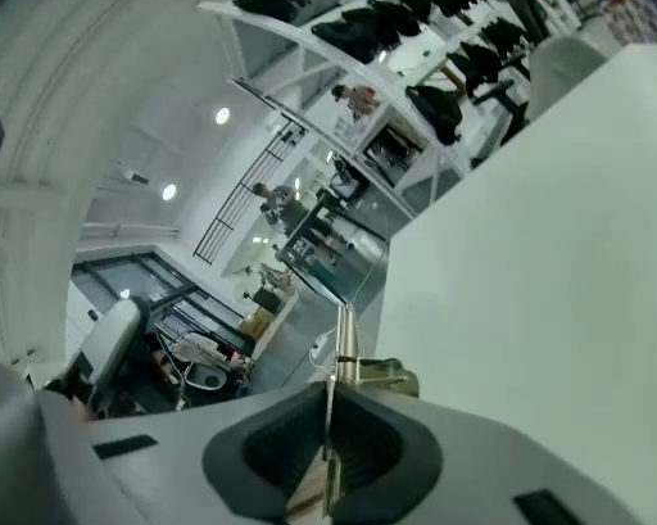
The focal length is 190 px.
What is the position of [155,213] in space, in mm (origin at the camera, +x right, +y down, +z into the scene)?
(-5616, -1736, 5102)

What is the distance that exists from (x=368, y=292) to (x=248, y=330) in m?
4.805

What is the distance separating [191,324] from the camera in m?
4.187

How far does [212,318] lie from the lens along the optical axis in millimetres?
4957

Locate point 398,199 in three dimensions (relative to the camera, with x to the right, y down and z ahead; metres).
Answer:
(0.467, -0.428, 1.254)

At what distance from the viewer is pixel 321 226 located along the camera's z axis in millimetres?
3021

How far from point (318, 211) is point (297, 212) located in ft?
4.147

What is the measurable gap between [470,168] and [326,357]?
1.578 metres

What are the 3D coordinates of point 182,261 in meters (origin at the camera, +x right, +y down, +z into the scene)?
(-5.044, -0.144, 5.839)

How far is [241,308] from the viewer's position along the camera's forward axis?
20.131ft

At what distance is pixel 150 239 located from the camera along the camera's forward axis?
5.238 metres

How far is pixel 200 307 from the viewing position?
4961 millimetres

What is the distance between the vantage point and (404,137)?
254.2 cm

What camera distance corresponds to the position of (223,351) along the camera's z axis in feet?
10.674

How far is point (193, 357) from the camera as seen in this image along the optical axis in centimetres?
269.2

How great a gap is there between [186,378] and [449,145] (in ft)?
9.460
